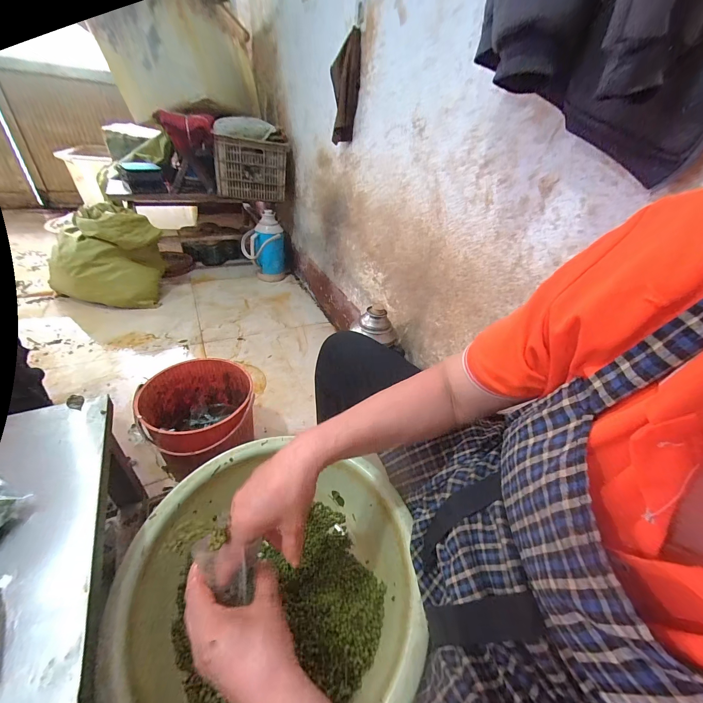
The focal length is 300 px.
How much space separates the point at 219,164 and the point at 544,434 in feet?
5.971

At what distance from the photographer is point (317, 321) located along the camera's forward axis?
5.227ft

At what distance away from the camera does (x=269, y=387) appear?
1200 mm

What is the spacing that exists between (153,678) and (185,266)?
7.361 ft

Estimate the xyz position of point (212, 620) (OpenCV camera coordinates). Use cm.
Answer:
(-12.2, 23.7, 26.6)

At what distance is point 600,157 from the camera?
0.465 meters

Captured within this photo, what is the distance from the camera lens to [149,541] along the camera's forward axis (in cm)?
40.4

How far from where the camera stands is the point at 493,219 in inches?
25.61

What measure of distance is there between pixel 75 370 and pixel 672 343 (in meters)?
1.596

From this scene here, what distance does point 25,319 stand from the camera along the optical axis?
1339 mm

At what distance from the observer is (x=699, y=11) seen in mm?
289

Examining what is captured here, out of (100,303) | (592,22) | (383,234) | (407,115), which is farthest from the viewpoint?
(100,303)

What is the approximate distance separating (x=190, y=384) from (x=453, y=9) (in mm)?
1068

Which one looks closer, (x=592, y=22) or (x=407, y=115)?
(x=592, y=22)

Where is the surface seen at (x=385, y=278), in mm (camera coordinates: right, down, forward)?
(122, -259, 1077)

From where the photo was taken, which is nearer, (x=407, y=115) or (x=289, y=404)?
(x=407, y=115)

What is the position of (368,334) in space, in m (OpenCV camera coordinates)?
(0.054, -0.054, 0.943)

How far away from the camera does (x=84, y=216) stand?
1.403m

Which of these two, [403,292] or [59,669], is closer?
[59,669]

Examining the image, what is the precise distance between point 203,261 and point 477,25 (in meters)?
2.016

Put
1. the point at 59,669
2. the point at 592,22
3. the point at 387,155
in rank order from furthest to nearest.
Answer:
1. the point at 387,155
2. the point at 592,22
3. the point at 59,669

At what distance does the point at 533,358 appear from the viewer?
0.256 meters

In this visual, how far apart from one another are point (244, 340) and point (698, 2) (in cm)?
141.0
